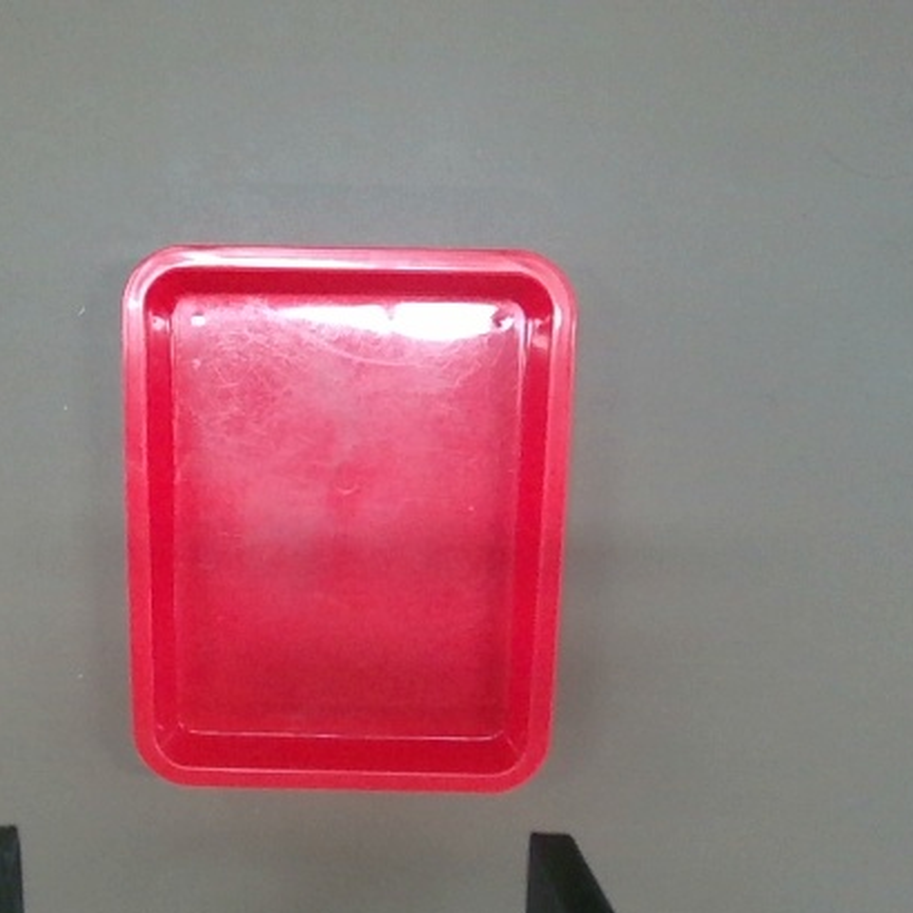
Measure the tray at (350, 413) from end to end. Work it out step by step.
Physical span ≈ 32.7 cm
Edges: (343, 786), (350, 249)
Span in the image = √((350 − 343)² + (786 − 249)²) = 537 px
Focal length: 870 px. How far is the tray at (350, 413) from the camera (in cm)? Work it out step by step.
Distance from the camera = focal length × physical span ÷ span in the image = 870 × 32.7 ÷ 537 = 53.0 cm
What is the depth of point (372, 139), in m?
0.507
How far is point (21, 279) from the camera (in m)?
0.527
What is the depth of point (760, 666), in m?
0.557
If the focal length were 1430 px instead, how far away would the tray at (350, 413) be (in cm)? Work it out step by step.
Distance from the camera = focal length × physical span ÷ span in the image = 1430 × 32.7 ÷ 537 = 87.1 cm
